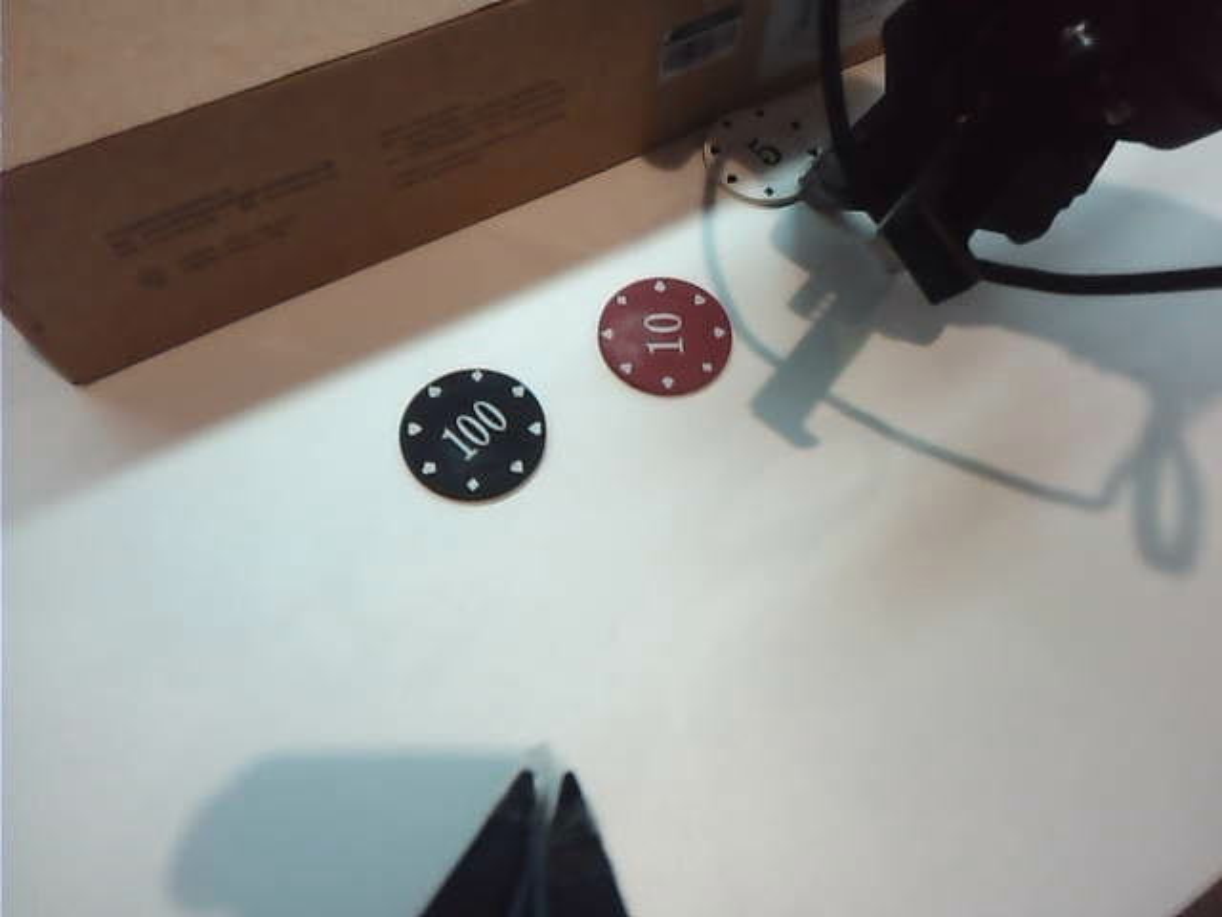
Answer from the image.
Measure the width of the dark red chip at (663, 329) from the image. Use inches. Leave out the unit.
1.5
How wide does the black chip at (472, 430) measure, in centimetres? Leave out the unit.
3.8
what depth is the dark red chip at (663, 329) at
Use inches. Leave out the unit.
9.8
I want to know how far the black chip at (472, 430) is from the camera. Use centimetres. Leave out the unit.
23.0
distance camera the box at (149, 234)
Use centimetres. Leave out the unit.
20.4
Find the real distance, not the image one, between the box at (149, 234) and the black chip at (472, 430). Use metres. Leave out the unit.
0.088
